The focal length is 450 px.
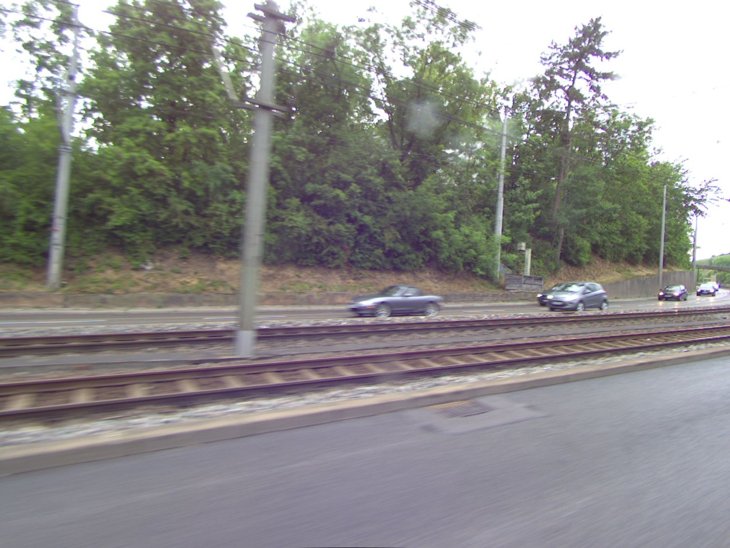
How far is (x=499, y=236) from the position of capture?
29.9 meters

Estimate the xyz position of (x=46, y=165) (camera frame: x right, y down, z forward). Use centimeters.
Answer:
(-1226, -401, 1708)

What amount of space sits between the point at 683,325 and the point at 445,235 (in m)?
15.5

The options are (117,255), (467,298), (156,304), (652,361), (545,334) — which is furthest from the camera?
(467,298)

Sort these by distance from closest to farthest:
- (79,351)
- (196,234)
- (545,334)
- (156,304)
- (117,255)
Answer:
(79,351)
(545,334)
(156,304)
(117,255)
(196,234)

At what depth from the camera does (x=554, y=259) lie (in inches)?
1408

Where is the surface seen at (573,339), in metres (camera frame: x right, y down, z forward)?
(5.46, 1.65, 11.89)

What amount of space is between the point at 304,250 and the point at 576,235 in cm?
2669

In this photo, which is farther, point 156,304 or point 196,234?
point 196,234

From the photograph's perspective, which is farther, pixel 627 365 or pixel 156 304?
pixel 156 304

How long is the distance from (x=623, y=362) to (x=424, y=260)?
19.9m

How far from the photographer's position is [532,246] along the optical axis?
116ft

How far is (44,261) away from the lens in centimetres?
1775

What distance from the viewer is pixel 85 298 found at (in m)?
16.8

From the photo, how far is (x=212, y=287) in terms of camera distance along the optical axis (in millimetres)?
19259

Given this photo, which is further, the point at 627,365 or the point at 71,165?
the point at 71,165

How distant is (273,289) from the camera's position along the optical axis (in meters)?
20.6

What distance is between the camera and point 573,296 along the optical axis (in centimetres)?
2285

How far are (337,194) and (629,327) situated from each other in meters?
13.8

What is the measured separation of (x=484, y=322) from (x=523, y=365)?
6719mm

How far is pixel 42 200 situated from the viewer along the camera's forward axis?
59.2 ft

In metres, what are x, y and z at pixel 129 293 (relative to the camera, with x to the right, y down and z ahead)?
(-9.30, 0.75, 17.56)

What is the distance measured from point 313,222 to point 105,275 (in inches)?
370
